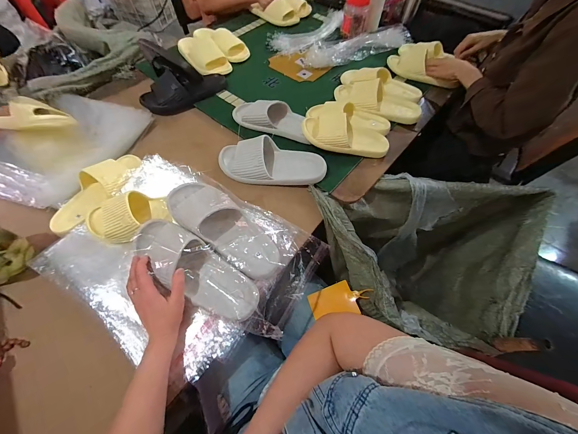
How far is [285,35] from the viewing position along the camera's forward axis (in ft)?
3.226

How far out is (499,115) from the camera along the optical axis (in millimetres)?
738

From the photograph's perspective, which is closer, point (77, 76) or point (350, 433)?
point (350, 433)

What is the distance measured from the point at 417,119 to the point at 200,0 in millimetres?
1034

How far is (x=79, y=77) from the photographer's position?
808 millimetres

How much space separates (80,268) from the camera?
49.8 centimetres

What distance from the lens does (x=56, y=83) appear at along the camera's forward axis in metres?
0.770

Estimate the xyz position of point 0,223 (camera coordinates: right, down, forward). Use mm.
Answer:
(-696, 15, 593)

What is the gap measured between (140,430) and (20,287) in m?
0.424

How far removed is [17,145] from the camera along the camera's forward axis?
0.661 meters

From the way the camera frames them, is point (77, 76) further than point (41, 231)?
Yes

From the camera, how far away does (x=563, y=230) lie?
1260 millimetres

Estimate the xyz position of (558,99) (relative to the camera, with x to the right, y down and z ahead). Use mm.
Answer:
(676, -295, 617)

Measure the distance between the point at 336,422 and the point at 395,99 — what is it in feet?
2.828

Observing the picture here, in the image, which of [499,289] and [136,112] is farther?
[136,112]

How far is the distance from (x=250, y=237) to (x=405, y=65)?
83.5 cm

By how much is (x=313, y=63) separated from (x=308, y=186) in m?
0.540

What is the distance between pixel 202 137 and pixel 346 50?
651 millimetres

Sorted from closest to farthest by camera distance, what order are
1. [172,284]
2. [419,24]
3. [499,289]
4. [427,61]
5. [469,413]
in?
[469,413] < [172,284] < [499,289] < [427,61] < [419,24]

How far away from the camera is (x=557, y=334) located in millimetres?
673

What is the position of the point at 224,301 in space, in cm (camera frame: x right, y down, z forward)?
(-12.3, 16.1, 47.1)

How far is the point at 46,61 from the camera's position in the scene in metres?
0.834

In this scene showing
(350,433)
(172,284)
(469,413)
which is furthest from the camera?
(172,284)
